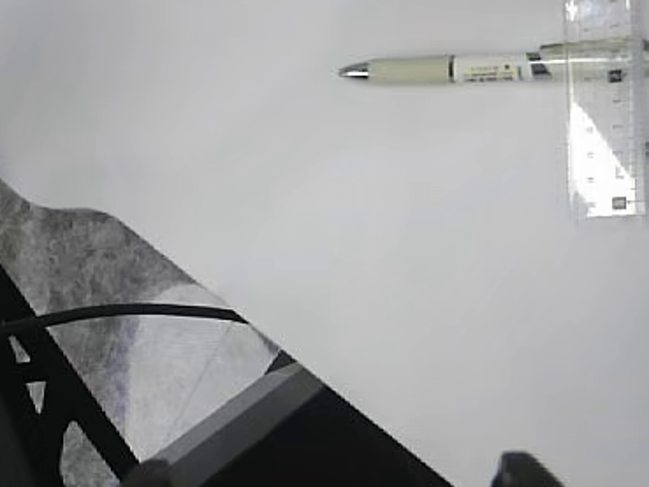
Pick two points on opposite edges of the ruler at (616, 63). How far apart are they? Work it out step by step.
Real size ≈ 2.9 cm
Opposite edges: (567, 64), (643, 63)
Size in pixels = √((643 - 567)² + (64 - 63)²) = 76 px
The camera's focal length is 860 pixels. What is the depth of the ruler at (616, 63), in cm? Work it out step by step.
Depth = focal length × real size / size in pixels = 860 × 2.9 / 76 = 32.8 cm
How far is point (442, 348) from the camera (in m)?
0.382
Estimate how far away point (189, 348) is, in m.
1.352
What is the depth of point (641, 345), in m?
0.348
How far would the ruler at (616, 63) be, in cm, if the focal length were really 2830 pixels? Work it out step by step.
Depth = focal length × real size / size in pixels = 2830 × 2.9 / 76 = 108.0 cm
